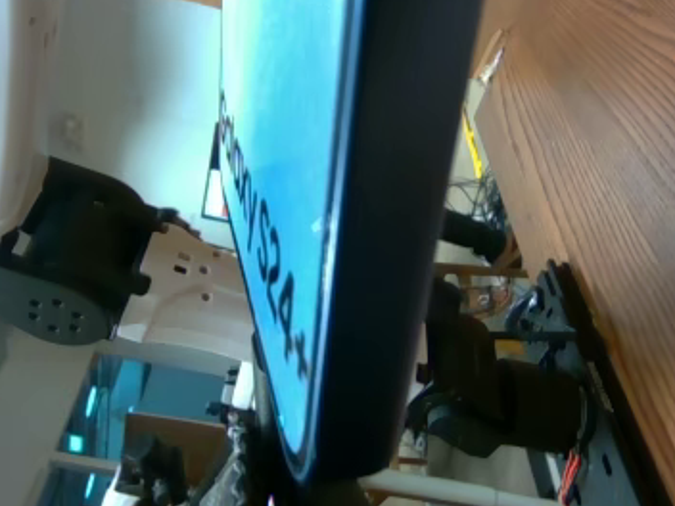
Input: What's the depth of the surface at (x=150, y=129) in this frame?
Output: It's 442.8 cm away.
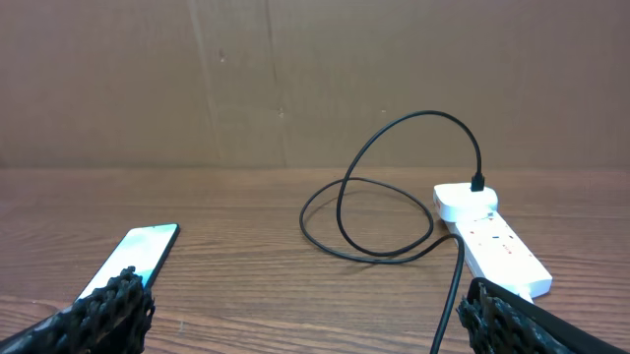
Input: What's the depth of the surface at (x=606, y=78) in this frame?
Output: It's 49.1 cm away.
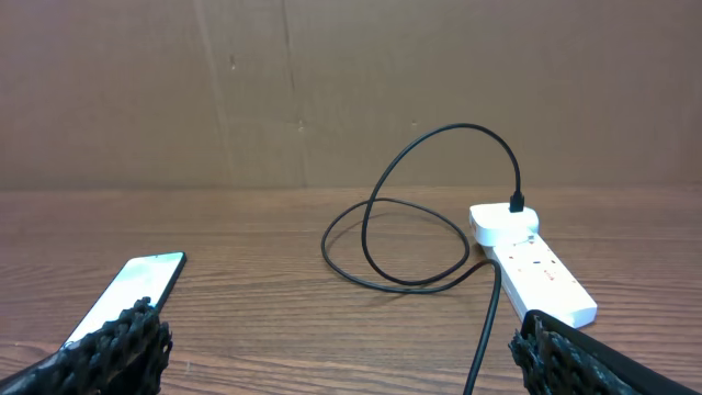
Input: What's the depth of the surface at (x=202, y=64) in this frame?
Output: It's 59.4 cm away.
